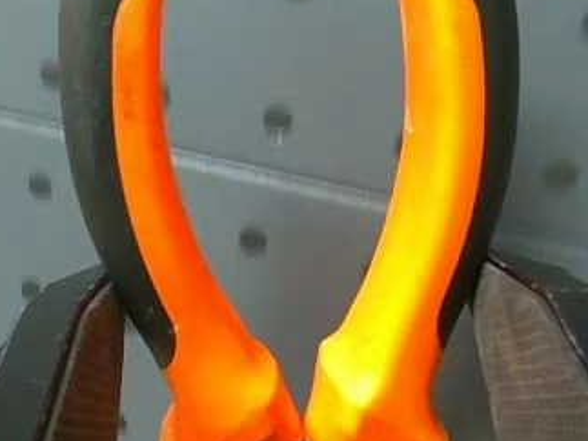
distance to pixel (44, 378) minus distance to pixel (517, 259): -23 millimeters
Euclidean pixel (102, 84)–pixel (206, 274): 26 millimeters
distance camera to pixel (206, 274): 88 millimeters
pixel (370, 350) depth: 90 millimeters
